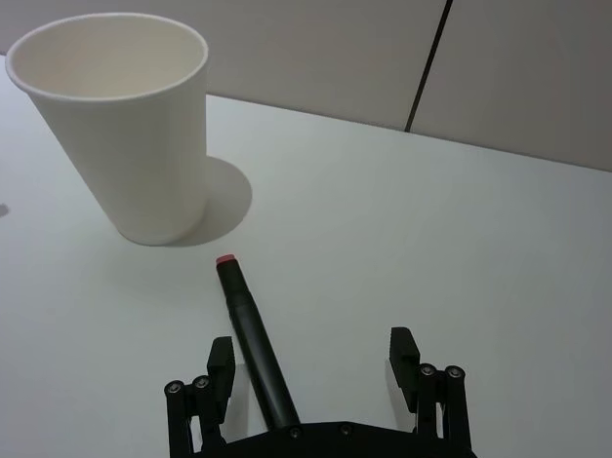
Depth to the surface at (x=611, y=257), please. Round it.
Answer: Somewhere near 0.27m.
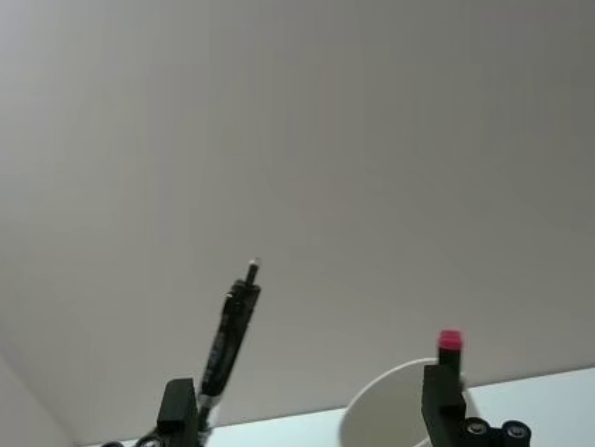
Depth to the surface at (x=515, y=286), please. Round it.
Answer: Somewhere near 0.43m.
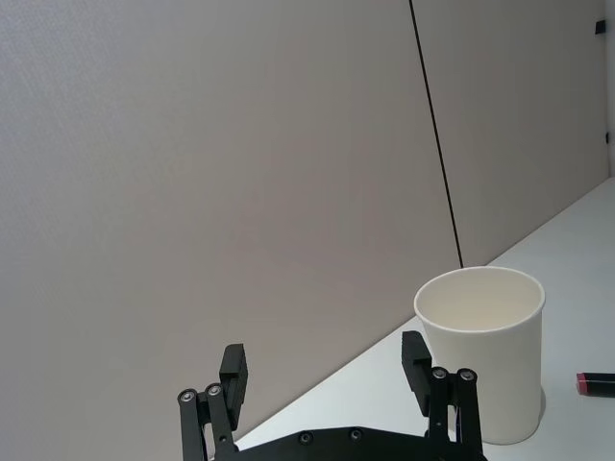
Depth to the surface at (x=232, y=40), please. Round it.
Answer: Somewhere near 0.32m.
